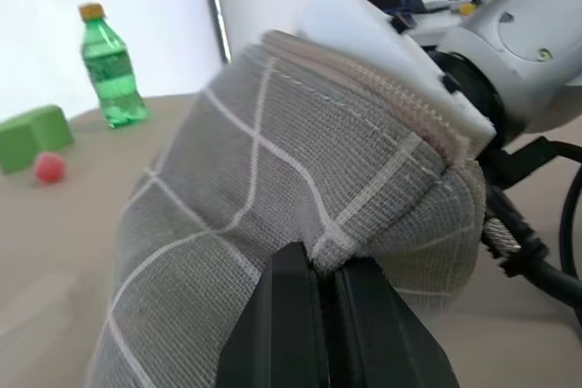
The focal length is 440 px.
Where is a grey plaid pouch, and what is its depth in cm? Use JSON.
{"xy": [306, 147], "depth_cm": 9.7}
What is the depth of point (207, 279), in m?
0.103
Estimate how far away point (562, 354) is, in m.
0.162
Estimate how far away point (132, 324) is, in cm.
9.9
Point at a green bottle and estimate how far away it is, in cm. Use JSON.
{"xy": [104, 52], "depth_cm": 62.0}
